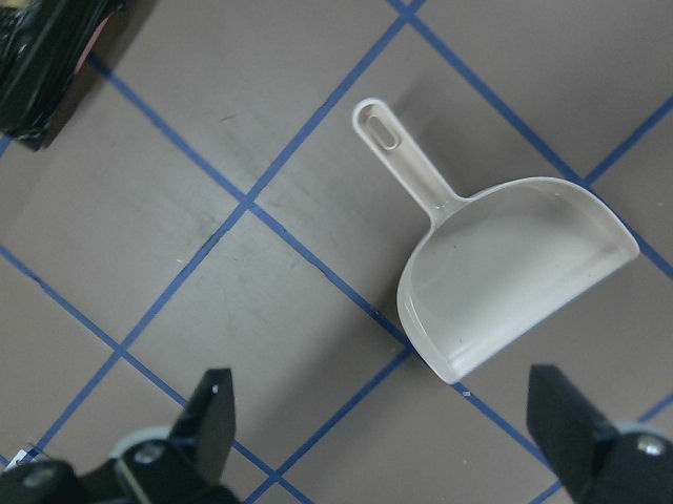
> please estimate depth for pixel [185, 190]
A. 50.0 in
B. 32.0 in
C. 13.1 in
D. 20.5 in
D.
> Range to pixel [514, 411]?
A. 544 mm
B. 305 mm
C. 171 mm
A.
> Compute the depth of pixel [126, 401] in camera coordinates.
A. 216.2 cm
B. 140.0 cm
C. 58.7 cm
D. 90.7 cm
C.
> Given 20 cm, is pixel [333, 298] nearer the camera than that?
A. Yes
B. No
B.
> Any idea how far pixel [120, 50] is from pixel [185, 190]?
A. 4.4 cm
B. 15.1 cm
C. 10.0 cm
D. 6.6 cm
B.
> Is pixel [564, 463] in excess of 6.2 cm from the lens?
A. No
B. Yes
B.
